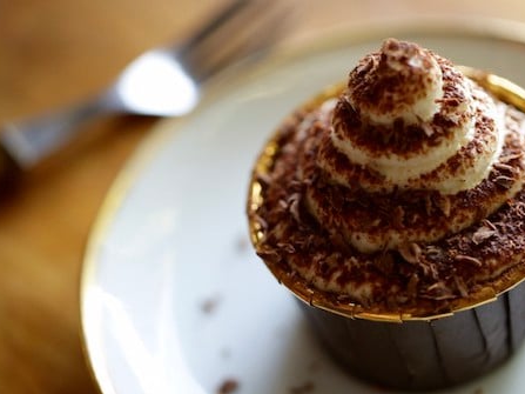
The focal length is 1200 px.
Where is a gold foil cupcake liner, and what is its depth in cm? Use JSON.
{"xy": [483, 293], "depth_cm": 22.4}
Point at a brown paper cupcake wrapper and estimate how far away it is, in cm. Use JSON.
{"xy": [433, 331], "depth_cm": 23.4}
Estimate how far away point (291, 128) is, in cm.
26.9
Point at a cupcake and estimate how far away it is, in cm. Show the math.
Pixel: (415, 215)
Endpoints: (412, 389), (417, 46)
Apparent span = sqrt((417 - 412)^2 + (389 - 46)^2) = 343 px
Actual span: about 6.6 cm
Depth = focal length * actual span / apparent span = 1200 * 6.6 / 343 = 23.1 cm
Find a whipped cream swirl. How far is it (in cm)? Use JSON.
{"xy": [412, 152], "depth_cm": 22.7}
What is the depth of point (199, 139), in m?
0.31
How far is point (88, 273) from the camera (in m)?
0.28
